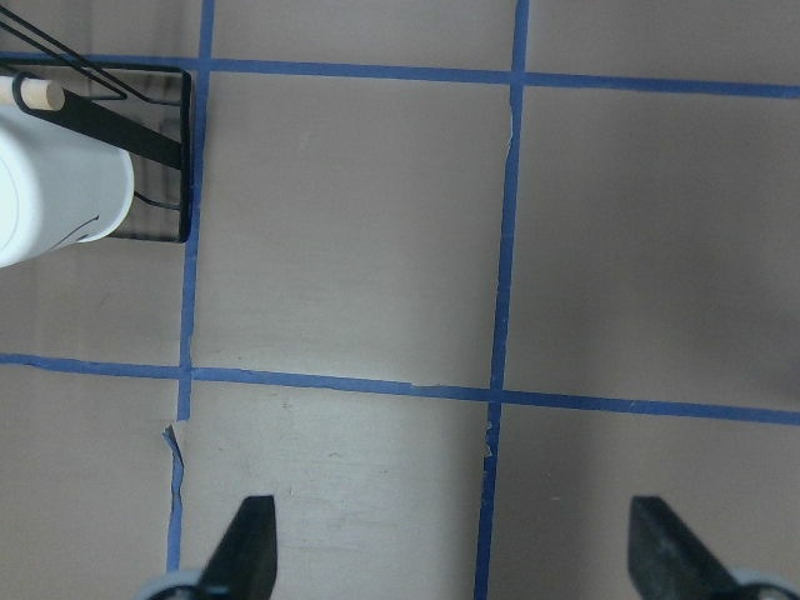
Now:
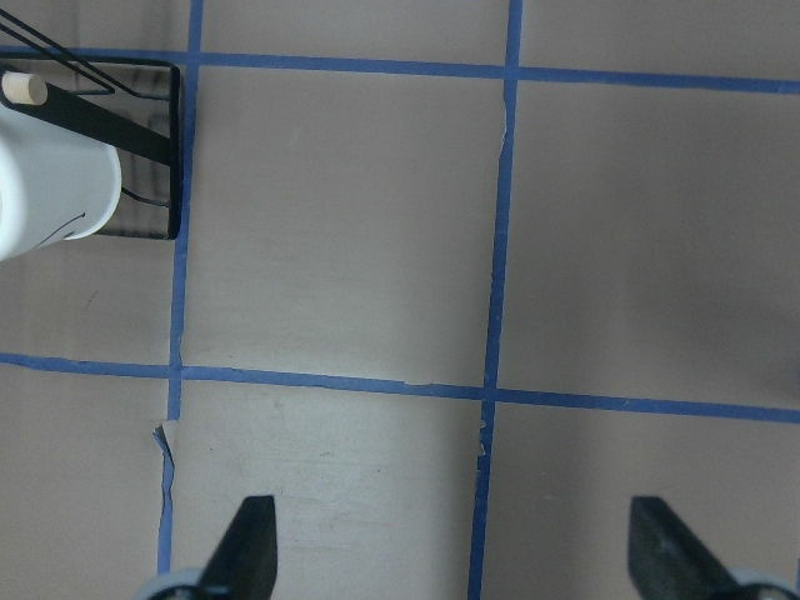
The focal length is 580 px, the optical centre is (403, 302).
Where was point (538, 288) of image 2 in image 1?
[543, 290]
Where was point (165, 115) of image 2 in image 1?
[176, 120]
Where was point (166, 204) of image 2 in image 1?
[177, 207]
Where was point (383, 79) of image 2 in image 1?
[390, 84]
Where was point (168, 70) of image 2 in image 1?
[179, 76]
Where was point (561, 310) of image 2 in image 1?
[567, 313]
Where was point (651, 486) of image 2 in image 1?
[655, 488]
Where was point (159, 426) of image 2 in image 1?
[169, 427]
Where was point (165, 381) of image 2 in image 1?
[175, 382]
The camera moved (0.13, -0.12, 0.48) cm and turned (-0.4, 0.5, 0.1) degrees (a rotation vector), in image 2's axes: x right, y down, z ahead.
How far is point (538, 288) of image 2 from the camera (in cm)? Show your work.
In image 1: (543, 290)
Lens distortion: small
Without the rotation = (543, 290) rotated by (0.4, -0.5, -0.1) degrees = (538, 286)
Parallax in y = 286 - 288 = -2 px, too small to triangulate
Estimated depth ≈ 43.1 cm
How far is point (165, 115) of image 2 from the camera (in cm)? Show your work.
In image 1: (176, 120)
Lens distortion: small
Without the rotation = (176, 120) rotated by (0.4, -0.5, -0.1) degrees = (169, 115)
Parallax in x = 169 - 165 = 4 px, too small to triangulate
Estimated depth ≈ 43.0 cm
